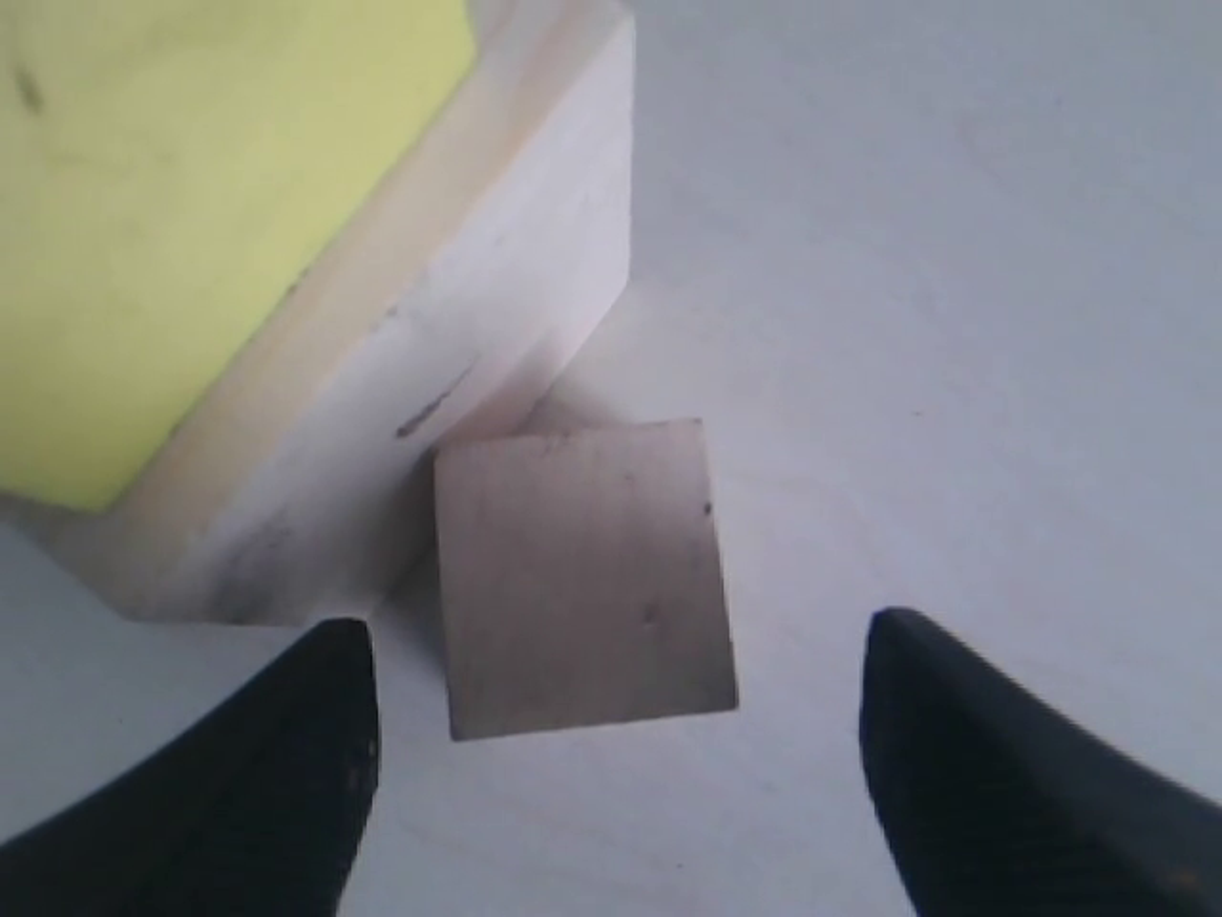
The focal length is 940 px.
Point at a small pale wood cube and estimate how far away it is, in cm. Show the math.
Pixel: (583, 593)
Edge pixels: (563, 434), (596, 722)
Apparent size = √((596 − 563)² + (722 − 434)²) = 290 px
Physical size ≈ 3.9 cm
Distance = focal length × physical size / apparent size = 940 × 3.9 / 290 = 12.6 cm
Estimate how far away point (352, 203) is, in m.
0.094
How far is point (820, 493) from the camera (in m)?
0.169
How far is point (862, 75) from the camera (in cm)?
18.7
